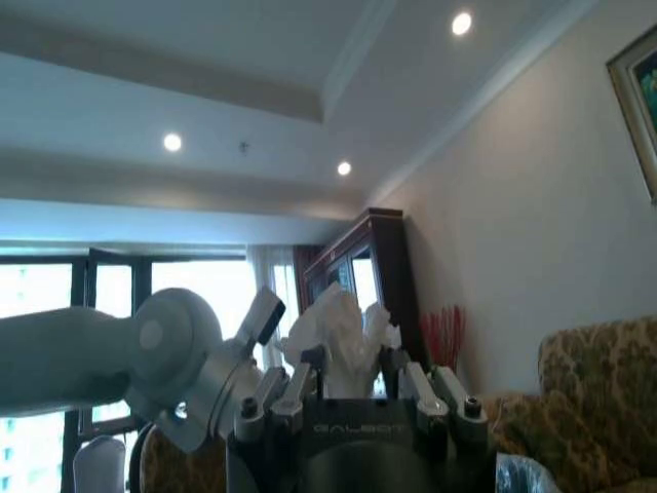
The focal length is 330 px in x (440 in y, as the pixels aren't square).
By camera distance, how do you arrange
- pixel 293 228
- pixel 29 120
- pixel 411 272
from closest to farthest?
pixel 29 120, pixel 411 272, pixel 293 228

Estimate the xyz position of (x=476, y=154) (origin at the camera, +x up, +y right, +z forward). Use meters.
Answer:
(0.574, 1.147, 2.621)

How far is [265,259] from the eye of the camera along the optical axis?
4.46 m

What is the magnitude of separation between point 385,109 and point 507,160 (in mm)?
967

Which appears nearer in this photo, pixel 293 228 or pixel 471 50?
pixel 471 50

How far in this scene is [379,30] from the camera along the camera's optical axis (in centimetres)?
207.1

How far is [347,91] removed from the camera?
2486 mm

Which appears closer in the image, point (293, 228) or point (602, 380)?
point (602, 380)

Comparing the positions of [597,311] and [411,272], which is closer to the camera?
[597,311]

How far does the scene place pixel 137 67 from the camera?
207.5 cm

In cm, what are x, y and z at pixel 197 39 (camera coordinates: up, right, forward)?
(99.5, -83.5, 207.8)

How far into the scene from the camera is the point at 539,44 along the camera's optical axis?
2.19 meters

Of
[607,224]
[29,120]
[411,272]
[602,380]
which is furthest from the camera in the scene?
[411,272]

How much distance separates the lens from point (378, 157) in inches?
130.27

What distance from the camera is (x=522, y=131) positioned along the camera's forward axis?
230.7 cm

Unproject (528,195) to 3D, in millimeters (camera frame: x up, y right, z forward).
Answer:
(287, 1348, 2269)

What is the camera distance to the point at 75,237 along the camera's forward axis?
3.13m

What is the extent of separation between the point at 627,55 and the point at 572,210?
0.66 m

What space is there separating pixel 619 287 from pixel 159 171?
132.09 inches

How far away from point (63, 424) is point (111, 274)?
3.798 feet

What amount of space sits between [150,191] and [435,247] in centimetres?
252.6

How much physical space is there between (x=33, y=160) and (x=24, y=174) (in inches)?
3.76

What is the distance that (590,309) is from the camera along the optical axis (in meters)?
1.94
